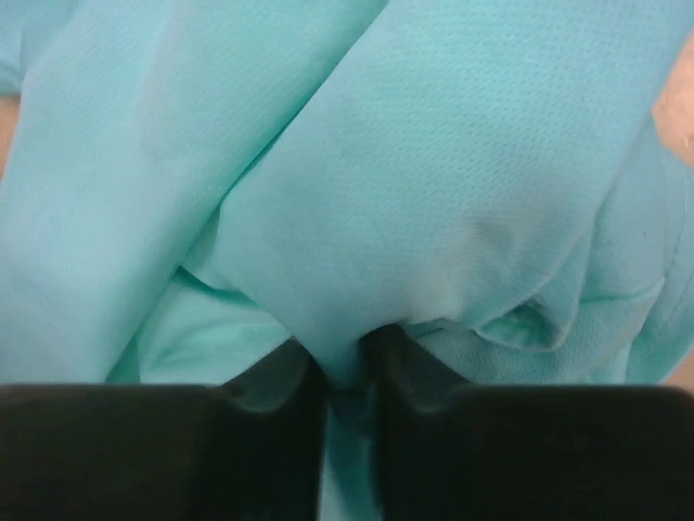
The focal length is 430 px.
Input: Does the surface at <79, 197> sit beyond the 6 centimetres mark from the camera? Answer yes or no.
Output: Yes
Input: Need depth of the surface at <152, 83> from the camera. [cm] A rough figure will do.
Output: 12 centimetres
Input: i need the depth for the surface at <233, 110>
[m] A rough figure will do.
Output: 0.11 metres
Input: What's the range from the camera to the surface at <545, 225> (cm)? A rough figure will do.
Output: 10 centimetres
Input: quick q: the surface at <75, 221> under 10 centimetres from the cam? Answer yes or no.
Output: No
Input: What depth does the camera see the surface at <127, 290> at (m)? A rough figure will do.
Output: 0.13 metres
